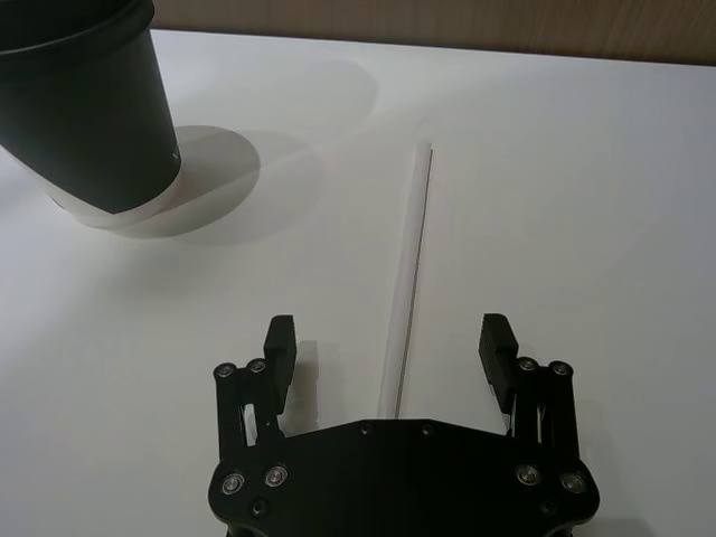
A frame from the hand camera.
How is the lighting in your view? Fairly dim, with soft shadows.
How far does the point at (415,358) lie from the point of view of this shot? Spell it out. eighteen centimetres
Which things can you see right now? I can see a dark cup, a white straw, a white surface and my black gripper.
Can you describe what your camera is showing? My open black gripper is over a white surface, with a thin white straw lying between its fingers and a dark cup at the upper left.
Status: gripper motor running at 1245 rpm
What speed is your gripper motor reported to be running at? 1245 rpm.
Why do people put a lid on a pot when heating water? A lid keeps the heat in, so the water boils sooner.
